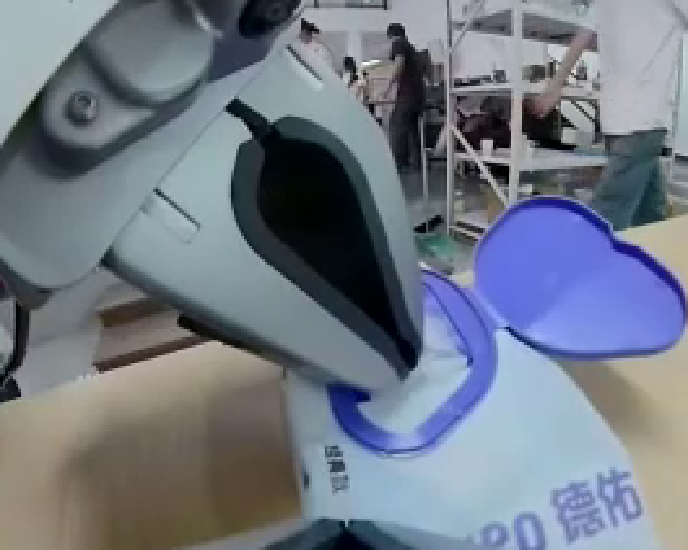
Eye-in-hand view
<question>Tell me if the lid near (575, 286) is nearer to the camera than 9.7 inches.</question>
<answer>Yes</answer>
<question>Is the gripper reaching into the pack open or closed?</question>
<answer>The gripper looks closed at its tip.</answer>
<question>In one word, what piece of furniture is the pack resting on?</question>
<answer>Table</answer>
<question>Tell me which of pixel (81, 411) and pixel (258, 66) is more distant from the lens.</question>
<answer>Pixel (81, 411) is further away.</answer>
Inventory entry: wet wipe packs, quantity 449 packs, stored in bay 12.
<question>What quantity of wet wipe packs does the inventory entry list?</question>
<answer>The entry lists 449 packs.</answer>
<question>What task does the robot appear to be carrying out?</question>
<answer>It seems to be pulling a wipe out of a pack.</answer>
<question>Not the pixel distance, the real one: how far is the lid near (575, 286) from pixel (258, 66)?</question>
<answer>I get 6 inches.</answer>
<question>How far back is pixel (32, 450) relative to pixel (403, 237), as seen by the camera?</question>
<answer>1 inch more distance.</answer>
